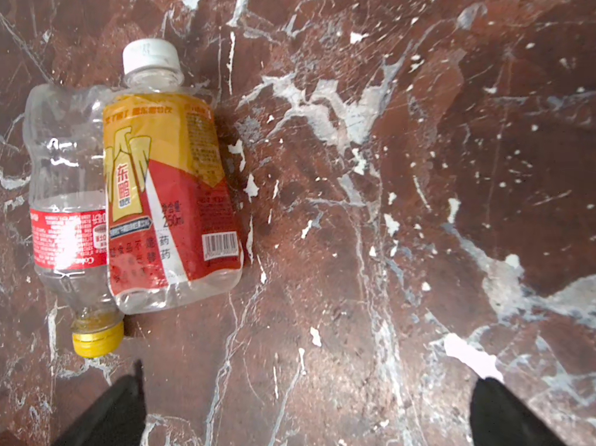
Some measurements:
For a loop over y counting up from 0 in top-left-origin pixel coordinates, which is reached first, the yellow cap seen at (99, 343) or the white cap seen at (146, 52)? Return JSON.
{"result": "the white cap"}

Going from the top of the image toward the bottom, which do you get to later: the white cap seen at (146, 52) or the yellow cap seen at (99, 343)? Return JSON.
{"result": "the yellow cap"}

